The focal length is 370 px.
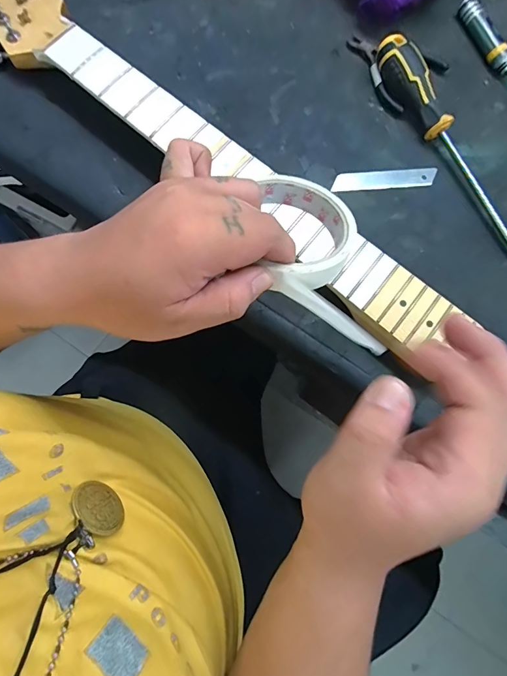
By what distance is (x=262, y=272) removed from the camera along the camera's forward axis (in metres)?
0.21

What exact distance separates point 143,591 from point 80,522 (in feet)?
0.21

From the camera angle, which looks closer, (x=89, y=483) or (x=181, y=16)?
(x=89, y=483)

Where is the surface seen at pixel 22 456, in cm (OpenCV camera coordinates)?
(-15.4, 7.9, 23.2)

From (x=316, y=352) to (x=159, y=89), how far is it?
28.0cm

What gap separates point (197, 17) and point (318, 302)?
0.37 m

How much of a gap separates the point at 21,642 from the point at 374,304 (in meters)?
0.31

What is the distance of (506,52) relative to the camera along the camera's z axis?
38.7 cm

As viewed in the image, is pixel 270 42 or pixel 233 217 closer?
pixel 233 217

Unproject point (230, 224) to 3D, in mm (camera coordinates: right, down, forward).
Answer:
(-13, -58, 186)

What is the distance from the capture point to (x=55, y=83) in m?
0.36

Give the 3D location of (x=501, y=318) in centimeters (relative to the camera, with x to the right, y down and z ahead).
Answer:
(22.2, -1.8, 35.1)

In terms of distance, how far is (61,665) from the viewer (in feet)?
0.60

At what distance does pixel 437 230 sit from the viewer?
0.37 metres

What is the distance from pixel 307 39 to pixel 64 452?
470 mm

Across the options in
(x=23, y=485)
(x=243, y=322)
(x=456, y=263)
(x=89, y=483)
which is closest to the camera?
(x=23, y=485)

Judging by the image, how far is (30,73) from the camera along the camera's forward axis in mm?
356

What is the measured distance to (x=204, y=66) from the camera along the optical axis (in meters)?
0.37

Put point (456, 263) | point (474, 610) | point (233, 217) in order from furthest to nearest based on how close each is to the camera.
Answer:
point (474, 610) → point (456, 263) → point (233, 217)

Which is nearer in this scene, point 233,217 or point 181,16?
point 233,217

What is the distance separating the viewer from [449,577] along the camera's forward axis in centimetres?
116.6

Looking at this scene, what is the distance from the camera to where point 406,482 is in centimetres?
18.3

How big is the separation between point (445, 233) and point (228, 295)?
270 millimetres
